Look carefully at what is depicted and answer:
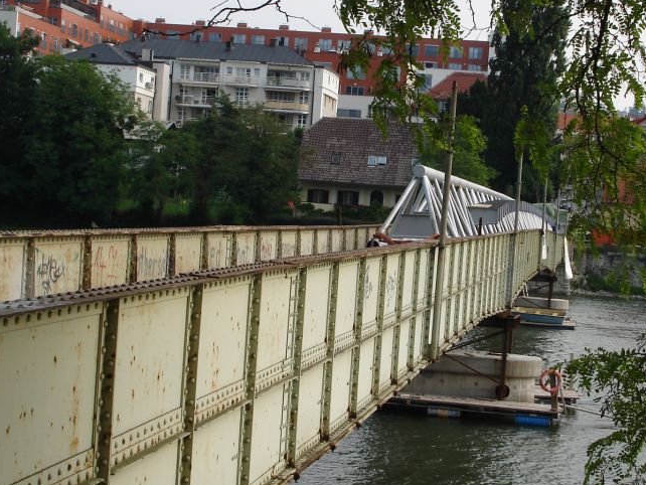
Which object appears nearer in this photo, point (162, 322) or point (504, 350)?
point (162, 322)

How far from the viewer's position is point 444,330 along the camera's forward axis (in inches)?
861

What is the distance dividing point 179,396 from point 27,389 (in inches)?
100

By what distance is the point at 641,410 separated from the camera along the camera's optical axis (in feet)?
30.7

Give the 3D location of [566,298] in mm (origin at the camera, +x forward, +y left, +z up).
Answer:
(72157, -16899, -3893)

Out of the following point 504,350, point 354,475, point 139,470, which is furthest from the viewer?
point 504,350

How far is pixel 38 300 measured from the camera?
6289 millimetres

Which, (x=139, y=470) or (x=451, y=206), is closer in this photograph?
(x=139, y=470)

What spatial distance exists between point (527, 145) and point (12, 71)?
7034cm

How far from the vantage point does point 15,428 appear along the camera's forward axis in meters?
5.81

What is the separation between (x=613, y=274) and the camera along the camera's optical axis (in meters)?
8.92

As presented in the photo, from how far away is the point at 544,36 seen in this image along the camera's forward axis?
31.0ft

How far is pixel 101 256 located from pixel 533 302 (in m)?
44.2

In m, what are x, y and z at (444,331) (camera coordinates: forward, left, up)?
(21.86, -2.54, -1.86)

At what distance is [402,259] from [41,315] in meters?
11.7

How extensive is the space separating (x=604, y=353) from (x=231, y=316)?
3.98 m

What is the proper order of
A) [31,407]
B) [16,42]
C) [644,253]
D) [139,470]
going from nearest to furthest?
[31,407] → [139,470] → [644,253] → [16,42]

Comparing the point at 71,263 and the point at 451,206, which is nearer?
the point at 71,263

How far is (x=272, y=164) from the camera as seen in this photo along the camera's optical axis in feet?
247

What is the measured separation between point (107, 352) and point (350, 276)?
712cm

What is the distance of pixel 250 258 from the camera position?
26.6 m

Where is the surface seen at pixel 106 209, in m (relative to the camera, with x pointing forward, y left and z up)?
(73.01, 14.88, 2.26)

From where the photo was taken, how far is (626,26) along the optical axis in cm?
863
